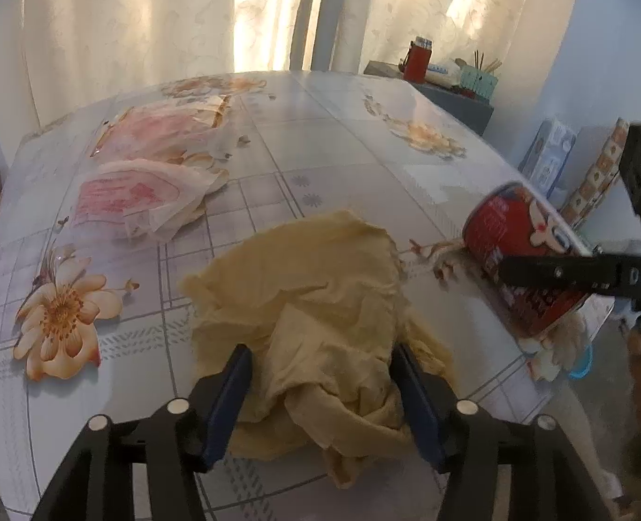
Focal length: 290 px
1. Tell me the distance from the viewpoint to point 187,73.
Point 187,73 sits about 29.2 in away.
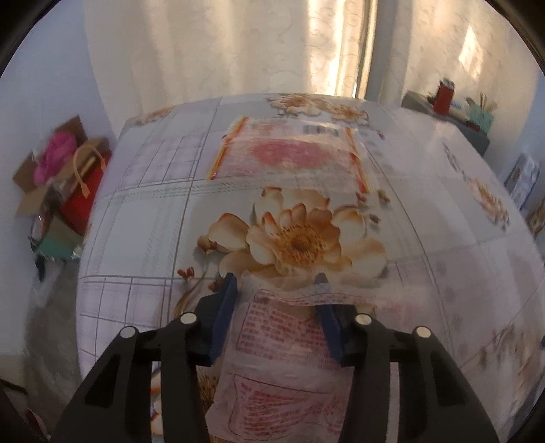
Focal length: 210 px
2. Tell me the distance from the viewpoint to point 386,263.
Point 386,263 sits about 5.2 in away.
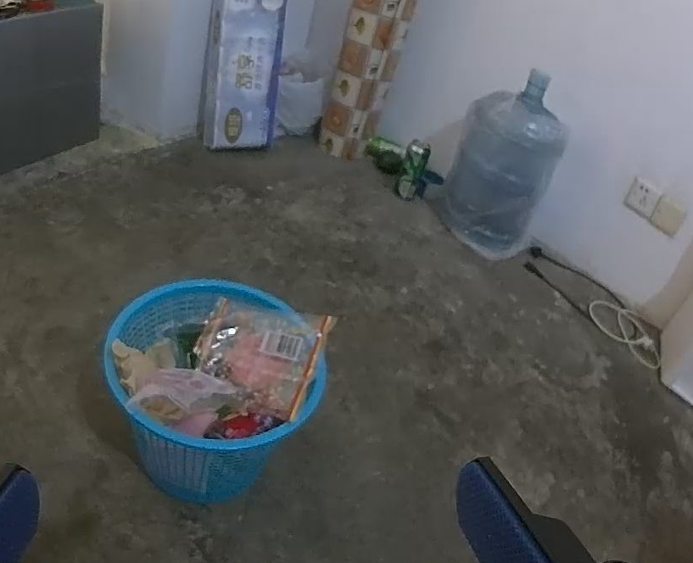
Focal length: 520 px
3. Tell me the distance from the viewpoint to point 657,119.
Point 657,119 sits about 44.0 in away.
